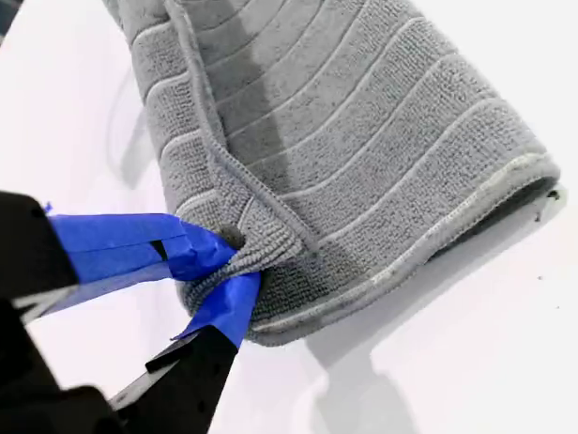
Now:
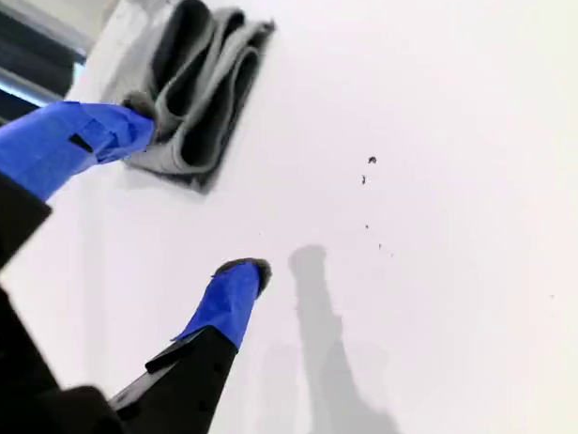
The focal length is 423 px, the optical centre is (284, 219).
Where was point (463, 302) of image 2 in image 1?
out of view
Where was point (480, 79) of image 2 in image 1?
out of view
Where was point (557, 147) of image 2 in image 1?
out of view
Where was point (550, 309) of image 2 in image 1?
out of view
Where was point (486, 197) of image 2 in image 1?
out of view
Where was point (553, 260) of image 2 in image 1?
out of view
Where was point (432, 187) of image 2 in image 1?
out of view
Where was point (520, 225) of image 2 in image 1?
out of view
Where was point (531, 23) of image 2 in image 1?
out of view
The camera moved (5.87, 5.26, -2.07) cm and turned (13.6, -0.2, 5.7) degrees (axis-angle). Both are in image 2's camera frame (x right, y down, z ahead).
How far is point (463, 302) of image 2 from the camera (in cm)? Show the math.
Same point in image 1: out of view, so can't triangulate
Depth by eye ≈ 12.0 cm
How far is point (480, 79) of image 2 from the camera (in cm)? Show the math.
Same point in image 1: out of view, so can't triangulate
Depth by eye ≈ 13.1 cm
